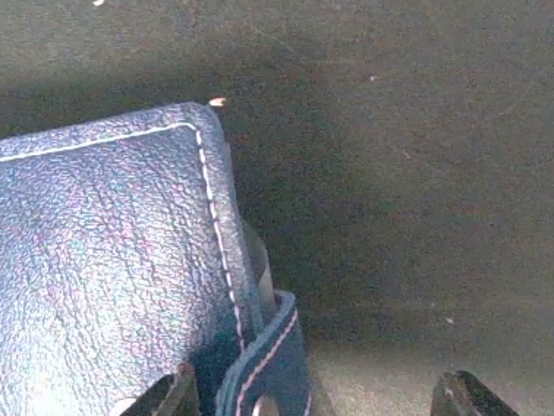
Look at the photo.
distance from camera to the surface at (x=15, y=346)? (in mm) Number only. 107
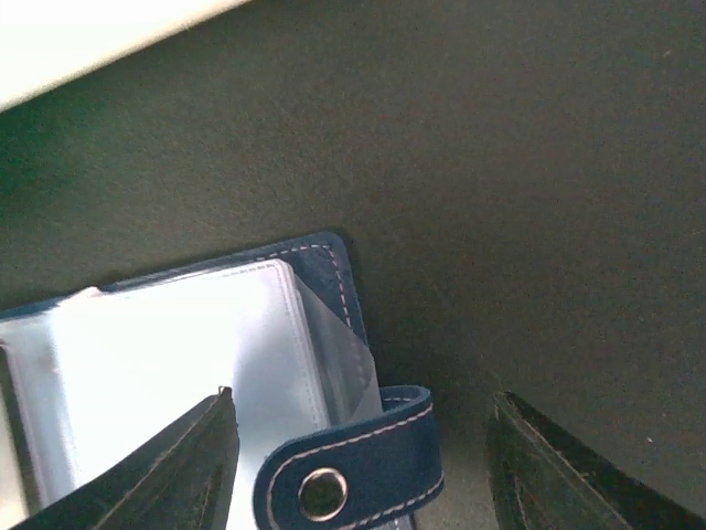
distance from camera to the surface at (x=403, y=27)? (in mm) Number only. 110
